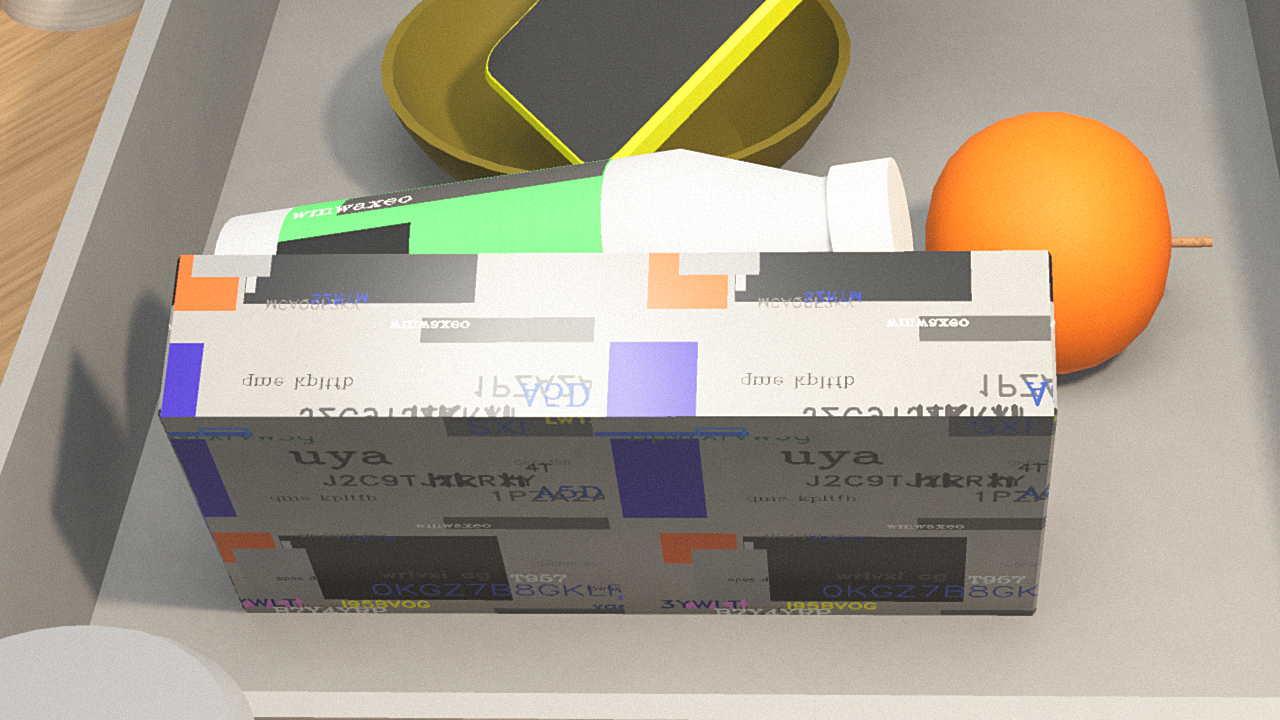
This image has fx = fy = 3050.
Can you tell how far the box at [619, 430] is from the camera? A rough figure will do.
I'd say 610 millimeters.
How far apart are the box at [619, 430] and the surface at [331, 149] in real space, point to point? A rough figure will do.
264 millimeters or so.
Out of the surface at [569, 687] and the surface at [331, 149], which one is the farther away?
The surface at [331, 149] is further.
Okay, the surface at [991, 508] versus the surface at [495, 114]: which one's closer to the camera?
The surface at [991, 508] is closer.
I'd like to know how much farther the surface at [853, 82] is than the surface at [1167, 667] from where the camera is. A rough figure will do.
200 millimeters.
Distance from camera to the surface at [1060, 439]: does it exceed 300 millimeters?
Yes.
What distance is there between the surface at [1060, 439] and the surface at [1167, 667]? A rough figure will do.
Around 82 millimeters, point to point.
